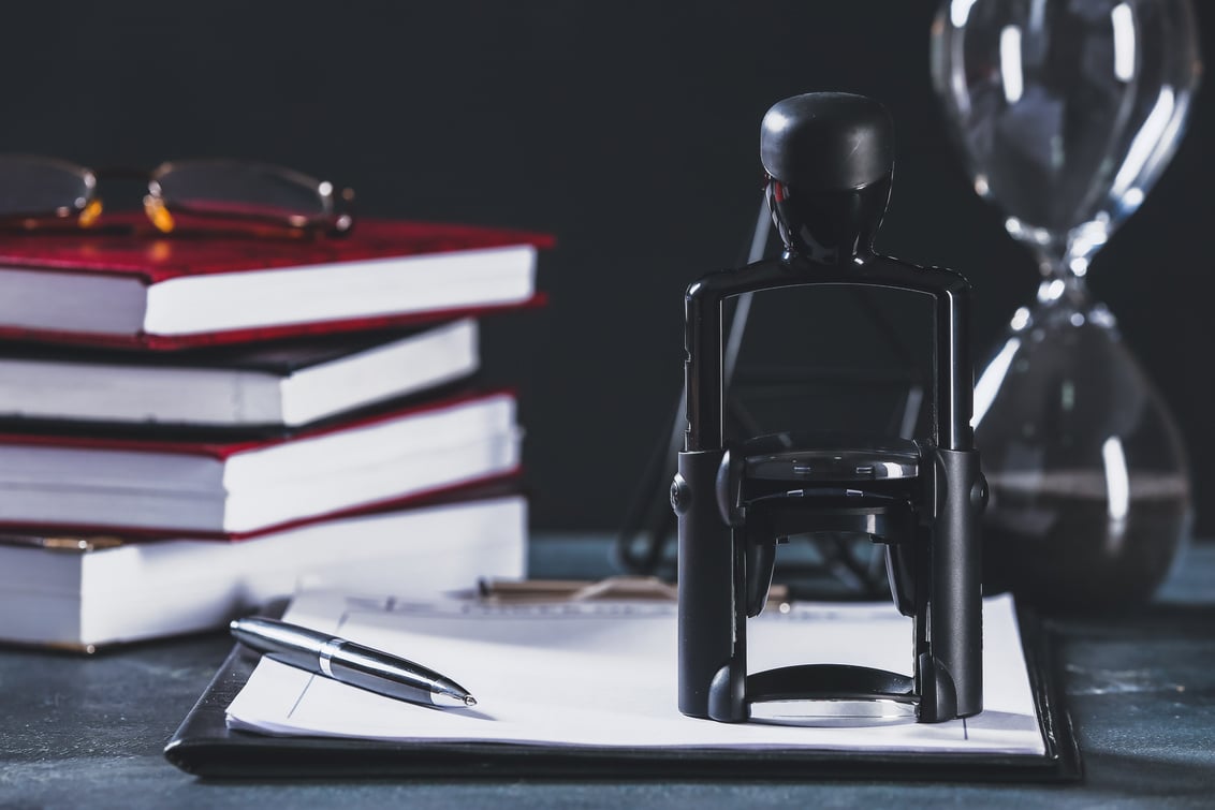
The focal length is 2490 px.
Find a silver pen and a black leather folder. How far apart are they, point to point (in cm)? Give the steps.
Silver pen: pixel (349, 663), depth ≈ 64.9 cm
Black leather folder: pixel (638, 765), depth ≈ 60.3 cm
Offset across the image ≈ 7.8 cm
Depth offset = 64.9 - 60.3 = 4.6 cm
Total distance = sqrt(offset across the image^2 + depth offset^2) = sqrt(7.8^2 + 4.6^2) = 9.1 cm
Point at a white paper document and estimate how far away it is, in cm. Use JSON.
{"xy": [616, 678], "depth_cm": 67.1}
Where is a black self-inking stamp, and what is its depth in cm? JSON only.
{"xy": [826, 462], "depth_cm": 60.2}
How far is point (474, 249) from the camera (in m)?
0.830
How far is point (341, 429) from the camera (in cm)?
78.3
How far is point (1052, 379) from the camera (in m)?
0.792
